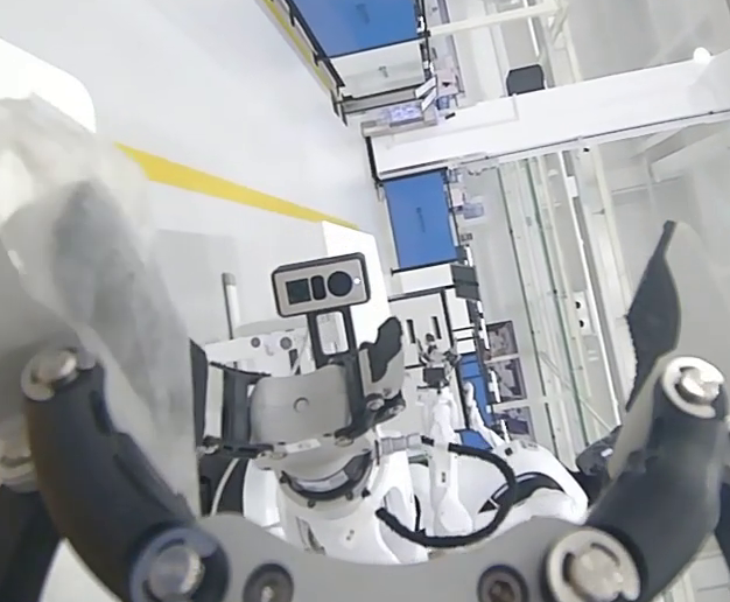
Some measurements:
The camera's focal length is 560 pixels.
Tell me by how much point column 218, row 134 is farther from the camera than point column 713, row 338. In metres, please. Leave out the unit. 2.48
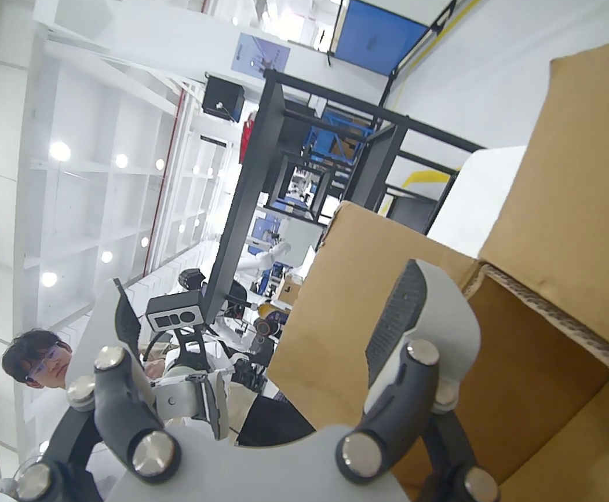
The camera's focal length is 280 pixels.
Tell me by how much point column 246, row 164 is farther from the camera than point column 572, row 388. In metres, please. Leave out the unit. 0.48
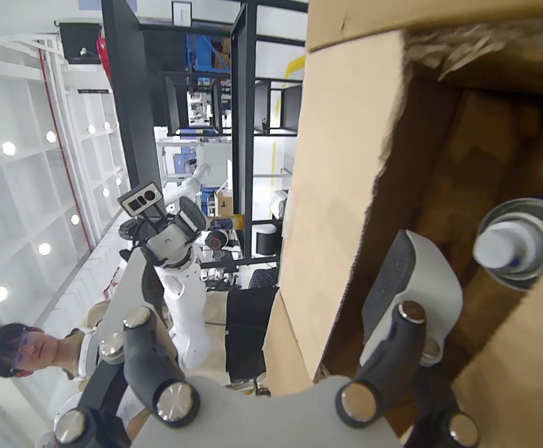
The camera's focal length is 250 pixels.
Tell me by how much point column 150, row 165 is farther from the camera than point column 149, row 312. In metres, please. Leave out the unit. 0.72
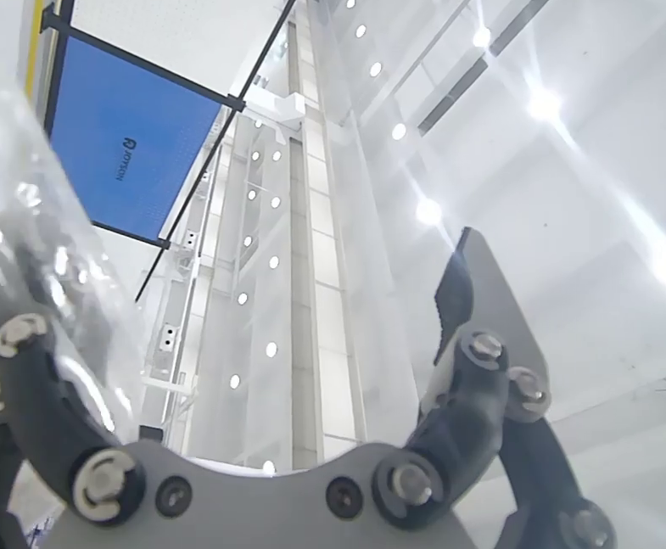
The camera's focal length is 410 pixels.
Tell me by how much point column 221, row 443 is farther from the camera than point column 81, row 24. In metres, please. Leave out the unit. 5.11
